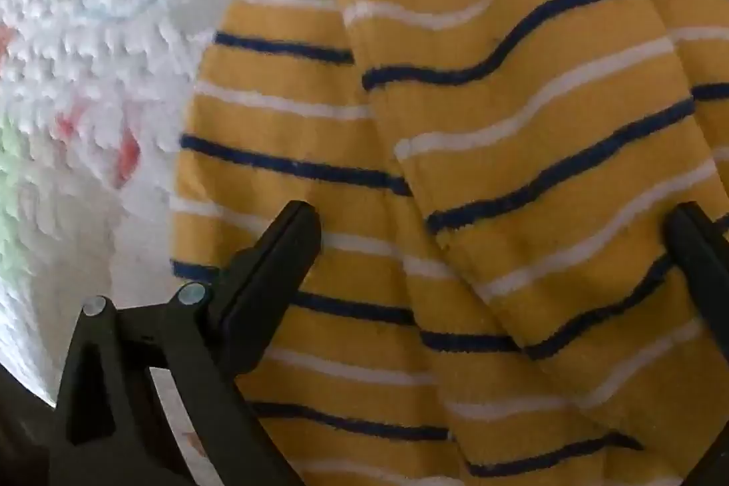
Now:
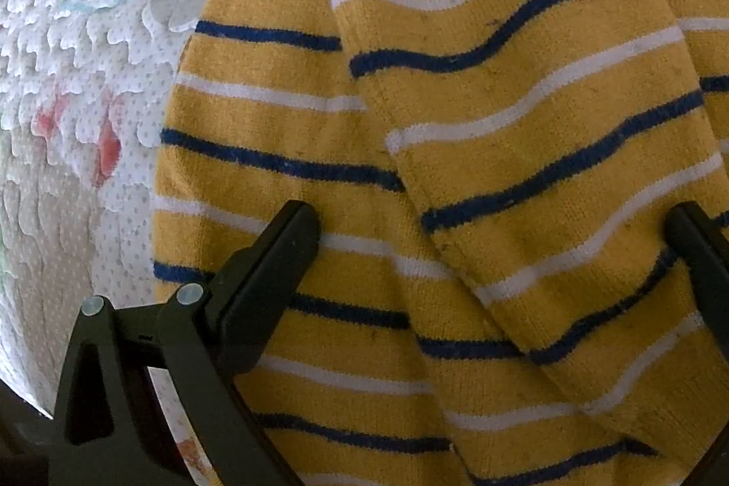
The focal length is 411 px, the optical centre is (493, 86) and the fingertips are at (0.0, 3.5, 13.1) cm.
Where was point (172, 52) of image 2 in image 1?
[190, 62]
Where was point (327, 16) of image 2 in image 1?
[339, 30]
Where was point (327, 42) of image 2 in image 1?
[339, 55]
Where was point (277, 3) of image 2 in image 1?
[291, 17]
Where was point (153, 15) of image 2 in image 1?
[170, 25]
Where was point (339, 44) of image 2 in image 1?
[350, 57]
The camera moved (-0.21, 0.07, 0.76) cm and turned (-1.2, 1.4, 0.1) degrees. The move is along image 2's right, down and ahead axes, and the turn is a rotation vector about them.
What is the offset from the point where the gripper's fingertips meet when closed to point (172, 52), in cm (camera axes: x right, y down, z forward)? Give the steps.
Match in image 1: (190, 62)
Lens distortion: too large to triangulate
Depth ~ 13.6 cm
Right of the camera ~ -13.7 cm
Down from the camera ~ -1.4 cm
Offset = (right, down, depth) - fingertips = (-13.7, -1.4, 13.6) - (0.0, 3.5, 13.1) = (-13.7, -4.9, 0.5) cm
If I closed now, would that point be between the fingertips? no
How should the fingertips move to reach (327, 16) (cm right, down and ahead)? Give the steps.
Match in image 1: (339, 30)
Lens distortion: small
Corrected for the turn = (339, 30) rotated by (1.2, -1.4, -0.1) degrees = (327, 21)
Disparity in y = 21 - 16 = 5 px, too small to triangulate
Depth ~ 14.0 cm
Right of the camera ~ -6.1 cm
Down from the camera ~ -2.6 cm
Offset = (right, down, depth) - fingertips = (-6.1, -2.6, 14.0) - (0.0, 3.5, 13.1) = (-6.1, -6.1, 0.9) cm
If I closed now, would that point be between the fingertips? no
